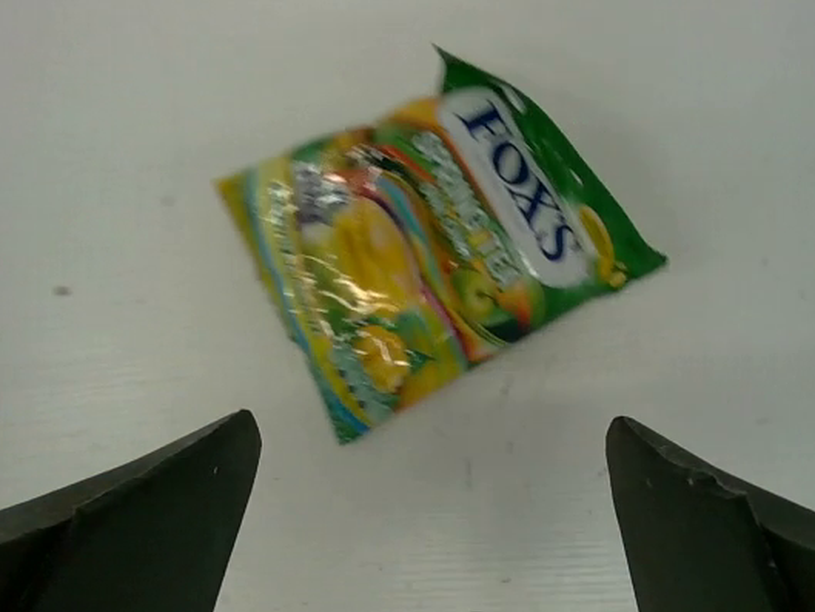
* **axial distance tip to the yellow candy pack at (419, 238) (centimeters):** 12.2
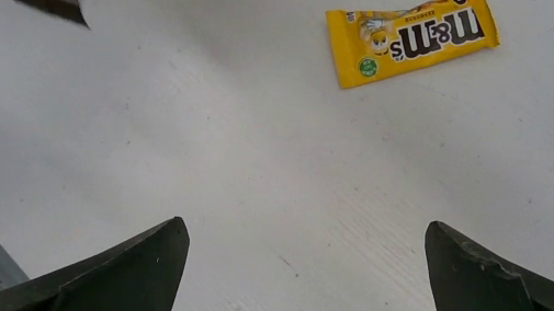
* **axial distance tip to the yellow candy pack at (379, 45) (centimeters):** 23.3
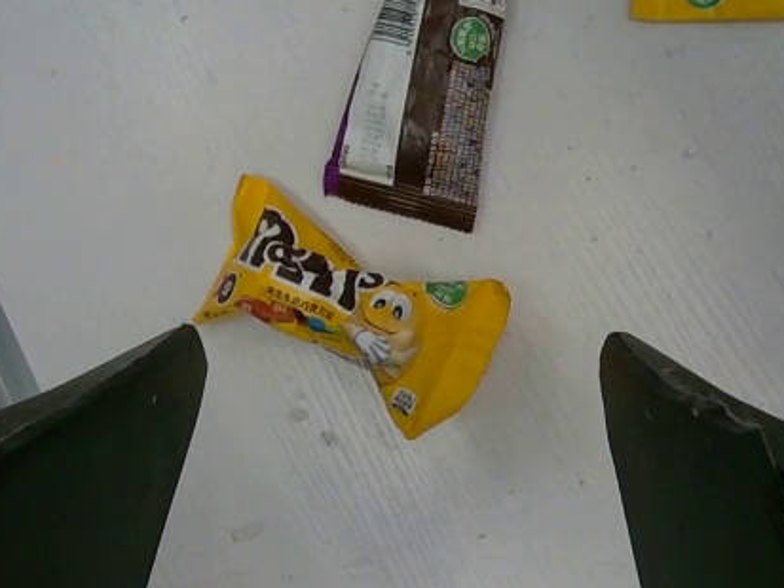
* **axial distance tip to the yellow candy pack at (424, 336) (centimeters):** 6.1
